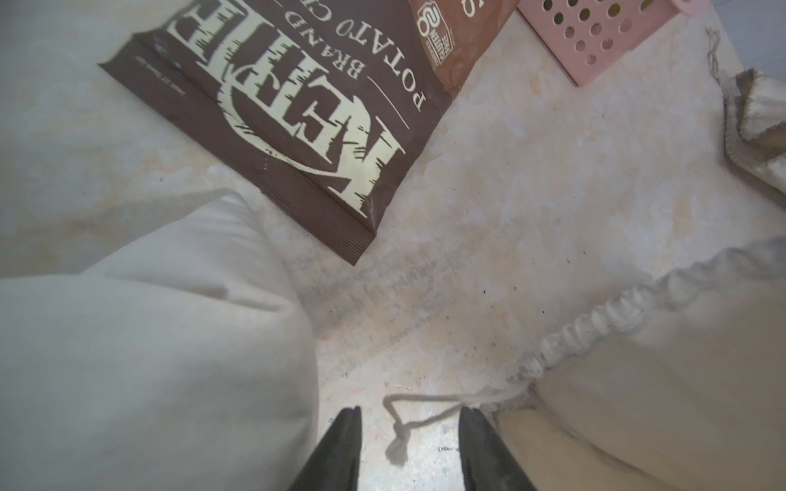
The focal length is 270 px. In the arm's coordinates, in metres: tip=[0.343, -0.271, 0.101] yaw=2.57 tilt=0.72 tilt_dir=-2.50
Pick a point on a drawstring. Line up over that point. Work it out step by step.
Drawstring: pixel (396, 447)
Spot straight below the gripper: (364, 372)
Offset right in the picture ≈ 0.022 m
Offset up in the picture ≈ -0.043 m
Picture right, in the arm's axes = (cos(yaw), sin(yaw)) = (cos(2.57), sin(2.57)) = (-0.841, 0.541)
Picture up, in the arm's axes = (-sin(yaw), cos(yaw)) = (-0.541, -0.841)
Move = offset right × picture right + offset up × picture up = 0.022 × (-0.841, 0.541) + (-0.043) × (-0.541, -0.841) = (0.005, 0.048) m
Target = tip + move = (0.343, -0.271) + (0.005, 0.048) = (0.348, -0.223) m
Length of the move = √(0.005² + 0.048²) = 0.048 m
Lined up before moving (within 0.02 m)? 0.048 ≥ 0.02, so no
